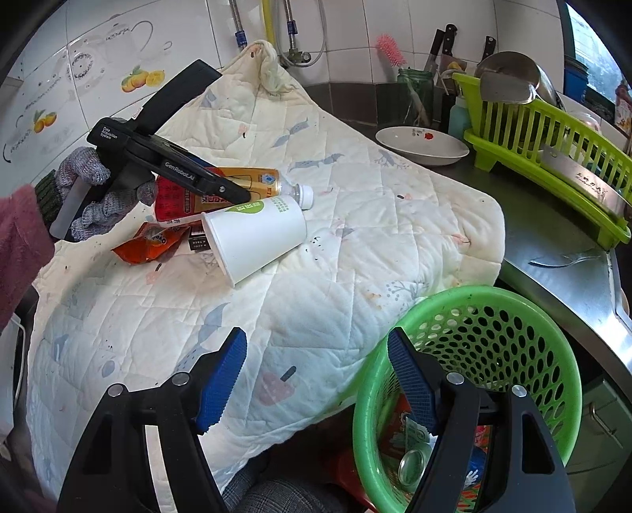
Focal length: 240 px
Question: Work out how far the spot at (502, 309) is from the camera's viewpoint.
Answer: 0.223 m

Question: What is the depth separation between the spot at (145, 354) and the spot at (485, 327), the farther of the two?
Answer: 0.067 m

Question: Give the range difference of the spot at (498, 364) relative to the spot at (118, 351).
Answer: 0.072 m

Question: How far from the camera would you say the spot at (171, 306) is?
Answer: 0.221 m

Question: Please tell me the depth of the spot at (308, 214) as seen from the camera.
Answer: 0.289 m

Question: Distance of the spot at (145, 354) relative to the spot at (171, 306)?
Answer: 0.060 m

